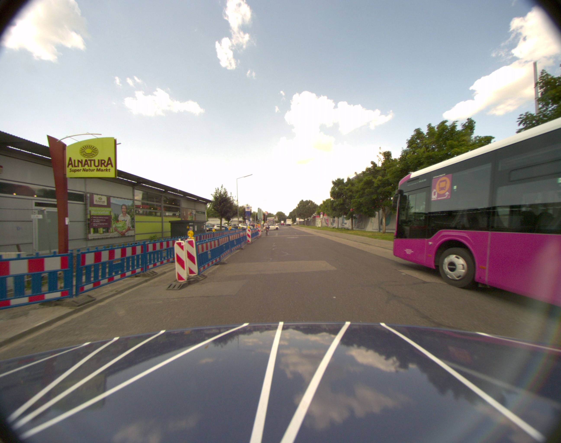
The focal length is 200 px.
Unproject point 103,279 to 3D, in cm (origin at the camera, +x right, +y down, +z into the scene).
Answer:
(-602, 188, 664)

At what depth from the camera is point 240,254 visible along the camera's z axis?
10.9 metres

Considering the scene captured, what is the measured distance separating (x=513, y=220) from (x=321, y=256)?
6300 mm

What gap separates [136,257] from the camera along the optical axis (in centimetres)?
594

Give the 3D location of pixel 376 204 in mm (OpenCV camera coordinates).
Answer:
(10971, -2167, 22651)

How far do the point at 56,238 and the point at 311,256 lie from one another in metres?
12.9

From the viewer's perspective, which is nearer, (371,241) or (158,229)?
(371,241)

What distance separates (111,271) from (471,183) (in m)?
11.9

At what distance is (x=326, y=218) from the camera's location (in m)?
58.4

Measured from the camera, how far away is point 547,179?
4.72m

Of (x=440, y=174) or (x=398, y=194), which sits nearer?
(x=440, y=174)

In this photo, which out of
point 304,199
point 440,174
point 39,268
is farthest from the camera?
point 304,199

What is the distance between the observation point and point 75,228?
10930mm

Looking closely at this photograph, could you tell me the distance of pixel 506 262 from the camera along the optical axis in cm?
360

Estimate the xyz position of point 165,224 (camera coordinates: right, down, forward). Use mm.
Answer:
(-11514, 81, 19600)

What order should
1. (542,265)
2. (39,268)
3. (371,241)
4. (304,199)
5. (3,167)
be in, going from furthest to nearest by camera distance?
1. (304,199)
2. (371,241)
3. (3,167)
4. (39,268)
5. (542,265)

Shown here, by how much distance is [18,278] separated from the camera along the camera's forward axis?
11.7ft

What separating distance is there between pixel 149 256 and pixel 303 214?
229 feet

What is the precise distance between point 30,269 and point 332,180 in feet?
108

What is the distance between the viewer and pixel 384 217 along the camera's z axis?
2251 centimetres

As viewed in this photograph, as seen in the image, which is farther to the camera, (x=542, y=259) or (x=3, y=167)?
(x=3, y=167)

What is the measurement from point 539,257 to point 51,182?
1714cm

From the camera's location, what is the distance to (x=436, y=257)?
5.26 m
